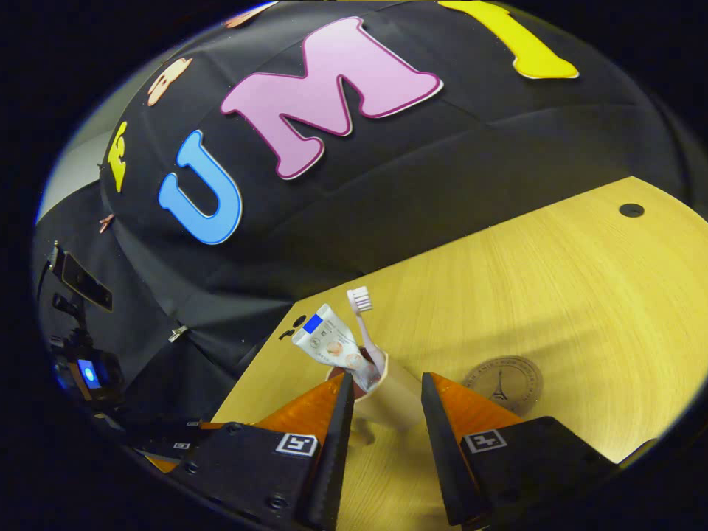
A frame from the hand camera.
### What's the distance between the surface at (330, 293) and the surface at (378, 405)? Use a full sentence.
As the crow flies, the surface at (330, 293) to the surface at (378, 405) is 19.8 inches.

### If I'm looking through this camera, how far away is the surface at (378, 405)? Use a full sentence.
The distance between the lens and the surface at (378, 405) is 6.7 inches.

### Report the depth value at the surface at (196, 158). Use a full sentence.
The surface at (196, 158) lies at roughly 16.7 inches from the camera.

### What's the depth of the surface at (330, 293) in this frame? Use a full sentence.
The scene depth at the surface at (330, 293) is 26.1 inches.

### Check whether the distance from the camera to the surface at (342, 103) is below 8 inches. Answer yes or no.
no

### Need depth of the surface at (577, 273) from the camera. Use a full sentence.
From the look of it, the surface at (577, 273) is 7.9 inches from the camera.

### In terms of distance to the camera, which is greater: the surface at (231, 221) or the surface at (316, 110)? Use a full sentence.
Between the surface at (231, 221) and the surface at (316, 110), the more distant from the lens is the surface at (231, 221).

